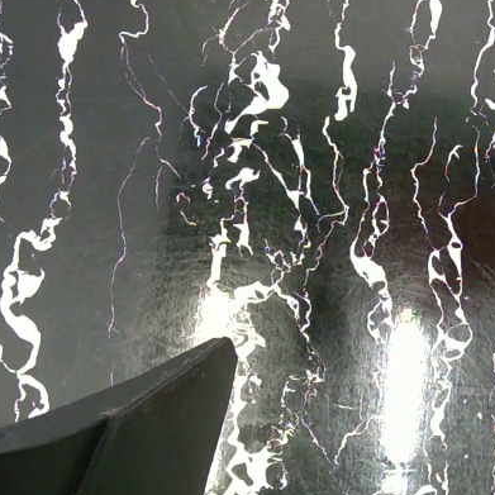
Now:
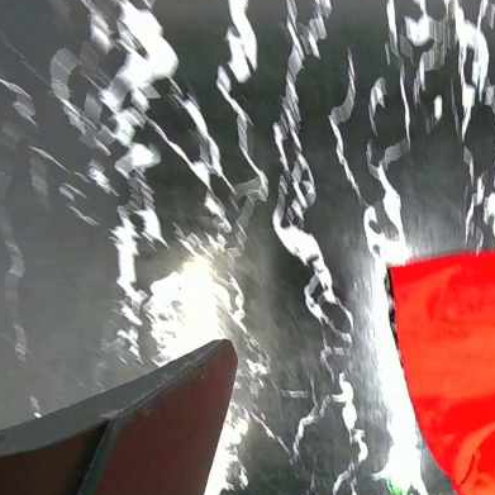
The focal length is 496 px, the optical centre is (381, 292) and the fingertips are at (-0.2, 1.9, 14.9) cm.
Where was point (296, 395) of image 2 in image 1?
[345, 409]
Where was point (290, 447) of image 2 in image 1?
[331, 458]
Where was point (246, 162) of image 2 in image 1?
[335, 196]
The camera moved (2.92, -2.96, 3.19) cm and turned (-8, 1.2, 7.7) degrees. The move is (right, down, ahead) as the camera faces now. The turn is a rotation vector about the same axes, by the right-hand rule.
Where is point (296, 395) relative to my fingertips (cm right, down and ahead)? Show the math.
Match in image 1: (345, 409)
Lens distortion: small
Corrected for the turn = (345, 409) rotated by (8, -1.2, -7.7) degrees = (347, 342)
Disparity in y = 342 − 395 = -53 px
Pixels from centre = 342 − 292 = 50 px
Depth = (focal length × move down − pixels from centre × move ahead) ÷ disparity = (496 × (-2.96) − 50 × 3.19) ÷ (-53) = (-1468.16 − 159.5) ÷ (-53) = -1627.66 ÷ (-53) = 30.7 cm
Right of the camera = (x − centre x) × depth ÷ focal length = (296 − 381) × 30.7 ÷ 496 = -5.3 cm
Down from the camera = (y − centre y) × depth ÷ focal length = (395 − 292) × 30.7 ÷ 496 = 6.4 cm
From the fingertips = (right, down, depth) − fingertips = (-5.3, 6.4, 30.7) − (-0.2, 1.9, 14.9) = (-5.1, 4.5, 15.8) cm
Would the fingertips close on that exact spot? no
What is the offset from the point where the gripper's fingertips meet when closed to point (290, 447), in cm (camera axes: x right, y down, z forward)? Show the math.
Match in image 1: (331, 458)
Lens distortion: small
Corrected for the turn = (331, 458) rotated by (8, -1.2, -7.7) degrees = (340, 390)
Disparity in y = 390 − 447 = -57 px
Pixels from centre = 390 − 292 = 98 px
Depth = (focal length × move down − pixels from centre × move ahead) ÷ disparity = (496 × (-2.96) − 98 × 3.19) ÷ (-57) = (-1468.16 − 312.62) ÷ (-57) = -1780.78 ÷ (-57) = 31.2 cm
Right of the camera = (x − centre x) × depth ÷ focal length = (290 − 381) × 31.2 ÷ 496 = -5.7 cm
Down from the camera = (y − centre y) × depth ÷ focal length = (447 − 292) × 31.2 ÷ 496 = 9.8 cm
From the fingertips = (right, down, depth) − fingertips = (-5.7, 9.8, 31.2) − (-0.2, 1.9, 14.9) = (-5.5, 7.9, 16.3) cm
Would the fingertips close on that exact spot? no
